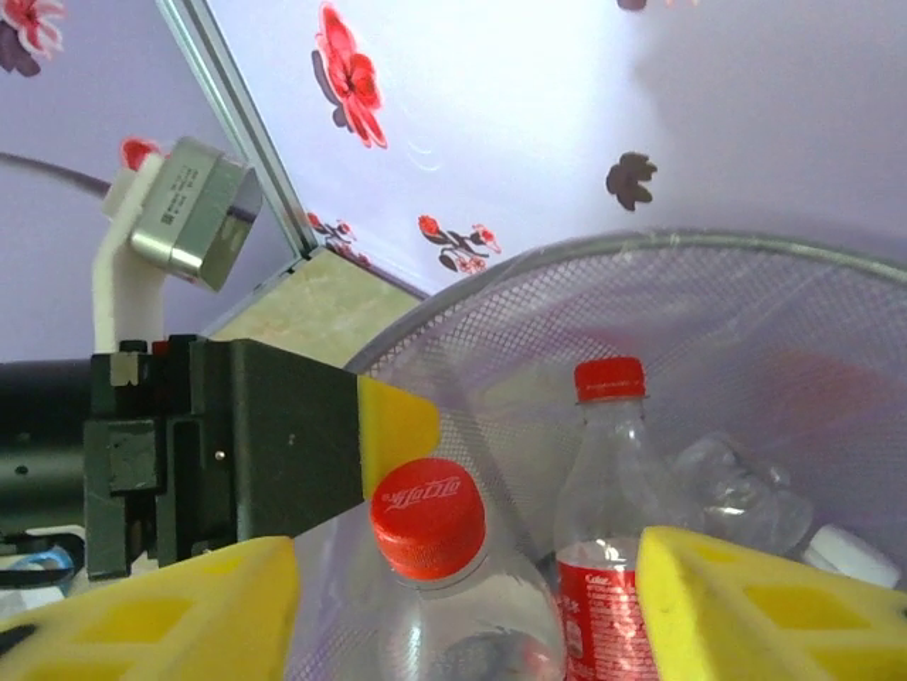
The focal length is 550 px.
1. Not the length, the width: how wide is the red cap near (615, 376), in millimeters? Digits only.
17
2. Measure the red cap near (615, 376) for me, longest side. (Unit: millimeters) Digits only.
28
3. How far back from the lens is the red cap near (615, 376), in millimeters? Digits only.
230
